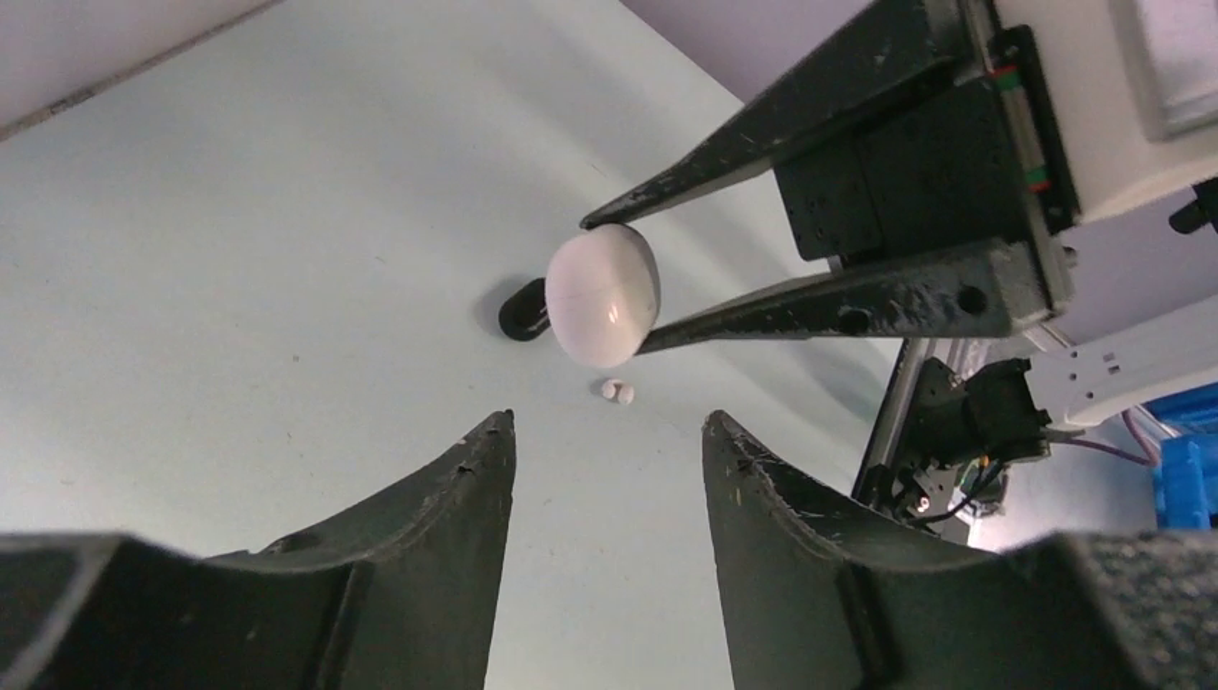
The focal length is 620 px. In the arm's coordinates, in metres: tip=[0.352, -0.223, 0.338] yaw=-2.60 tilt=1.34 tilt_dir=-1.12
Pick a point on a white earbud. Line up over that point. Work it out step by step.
White earbud: at (602, 279)
Where the gripper would land: (439, 569)
Offset right in the image ~ 0.001 m
Offset up in the image ~ 0.044 m
Image right, in the arm's axes = (cos(yaw), sin(yaw)) = (cos(-2.60), sin(-2.60)) = (-0.857, -0.516)
Image up, in the arm's axes = (-sin(yaw), cos(yaw)) = (0.516, -0.857)
Move = offset right * image right + offset up * image up = 0.001 * (-0.857, -0.516) + 0.044 * (0.516, -0.857) = (0.022, -0.038) m
Target = tip + move = (0.352, -0.223) + (0.022, -0.038) = (0.374, -0.261) m
Distance to move = sqrt(0.022**2 + (-0.038)**2) = 0.044 m
Lined up before the move (within 0.02 m)? 0.044 >= 0.02, so no
